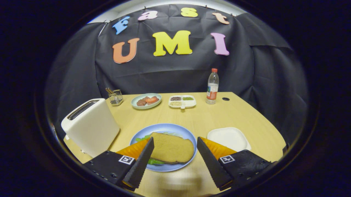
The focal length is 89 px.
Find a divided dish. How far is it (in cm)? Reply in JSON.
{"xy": [182, 101], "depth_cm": 54.5}
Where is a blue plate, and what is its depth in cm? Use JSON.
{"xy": [164, 129], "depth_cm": 31.9}
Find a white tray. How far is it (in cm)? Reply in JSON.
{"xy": [227, 137], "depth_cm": 25.8}
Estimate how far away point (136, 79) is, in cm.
77.8
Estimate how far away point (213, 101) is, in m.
0.52
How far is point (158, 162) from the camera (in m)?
0.16
